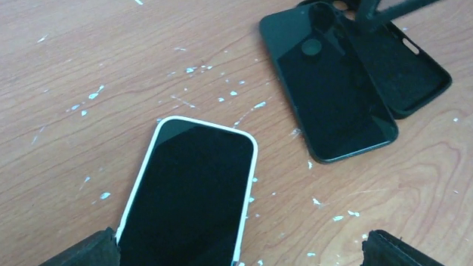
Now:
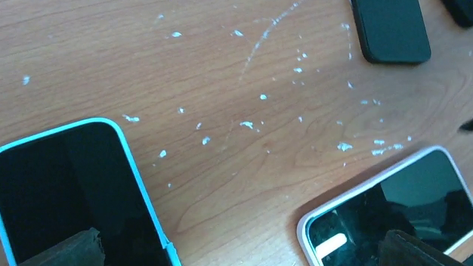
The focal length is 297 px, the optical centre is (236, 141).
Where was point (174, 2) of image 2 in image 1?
[102, 159]
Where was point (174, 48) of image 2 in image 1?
[103, 213]
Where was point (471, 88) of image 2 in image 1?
[470, 161]
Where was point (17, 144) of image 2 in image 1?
out of view
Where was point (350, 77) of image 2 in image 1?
[314, 191]
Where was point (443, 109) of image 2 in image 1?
[442, 198]
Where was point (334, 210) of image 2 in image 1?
out of view
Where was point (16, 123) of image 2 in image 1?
out of view
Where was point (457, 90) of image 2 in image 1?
[452, 168]
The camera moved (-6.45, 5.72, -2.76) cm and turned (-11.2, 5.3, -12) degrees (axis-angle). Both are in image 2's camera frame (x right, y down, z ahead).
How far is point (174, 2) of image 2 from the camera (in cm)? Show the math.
Same point in image 1: (102, 159)
Lens distortion: small
Corrected for the turn = (102, 159) rotated by (11.2, -5.3, 12) degrees = (70, 67)
Shift in x = 70 - 174 = -104 px
Pixels from centre = 70 - 236 = -166 px
Depth = (focal length * move right - pixels from centre * move ahead) / shift = (297 * (-6.45) - (-166) * (-2.76)) / (-104) = (-1915.65 - 458.16) / (-104) = -2373.81 / (-104) = 22.8 cm
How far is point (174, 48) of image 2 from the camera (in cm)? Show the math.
Same point in image 1: (103, 213)
Lens distortion: small
Corrected for the turn = (103, 213) rotated by (11.2, -5.3, 12) degrees = (65, 123)
Shift in x = 65 - 174 = -109 px
Pixels from centre = 65 - 236 = -171 px
Depth = (focal length * move right - pixels from centre * move ahead) / shift = (297 * (-6.45) - (-171) * (-2.76)) / (-109) = (-1915.65 - 471.96) / (-109) = -2387.61 / (-109) = 21.9 cm
